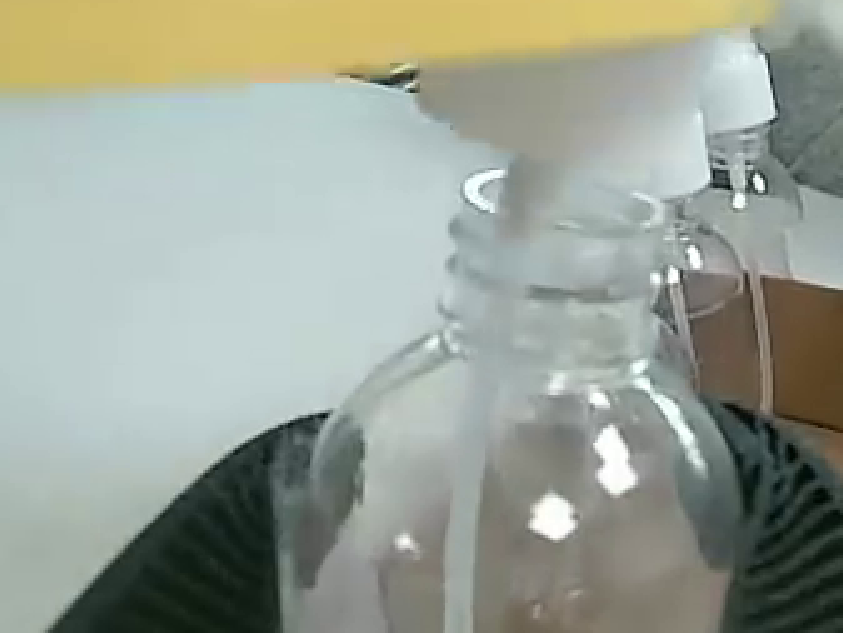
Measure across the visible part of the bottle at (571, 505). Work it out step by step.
Real size ≈ 4.5 cm
Endpoints: (279, 512), (739, 501)
Size in pixels = √((739 - 279)² + (512 - 501)²) = 460 px
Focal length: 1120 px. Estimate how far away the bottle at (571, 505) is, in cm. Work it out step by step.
Depth = focal length · real size / size in pixels = 1120 · 4.5 / 460 = 11.0 cm
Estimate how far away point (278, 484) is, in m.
0.111
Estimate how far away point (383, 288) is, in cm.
50.8
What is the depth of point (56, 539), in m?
0.358
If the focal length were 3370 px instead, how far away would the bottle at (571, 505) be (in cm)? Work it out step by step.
Depth = focal length · real size / size in pixels = 3370 · 4.5 / 460 = 33.0 cm
